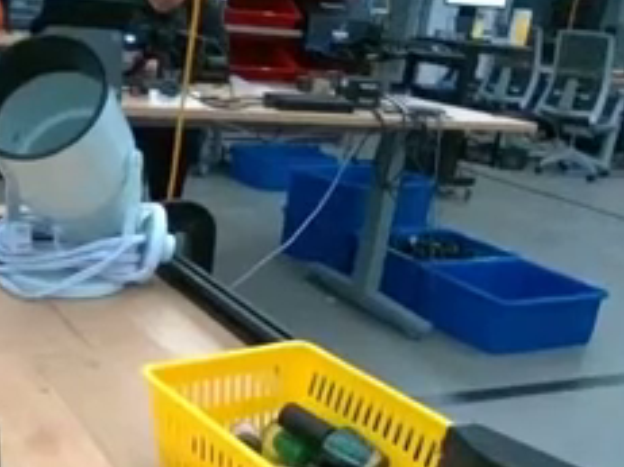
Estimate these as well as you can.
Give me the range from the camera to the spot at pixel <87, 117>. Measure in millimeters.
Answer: 667 millimeters.
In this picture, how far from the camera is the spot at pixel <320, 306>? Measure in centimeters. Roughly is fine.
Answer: 319 centimeters.
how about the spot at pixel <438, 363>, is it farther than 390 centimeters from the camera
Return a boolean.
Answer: False
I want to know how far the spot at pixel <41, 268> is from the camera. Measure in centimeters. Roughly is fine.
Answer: 65 centimeters.
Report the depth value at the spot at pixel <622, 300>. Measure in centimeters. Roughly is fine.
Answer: 376 centimeters.
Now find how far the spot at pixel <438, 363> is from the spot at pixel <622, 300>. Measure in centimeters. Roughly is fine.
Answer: 124 centimeters.
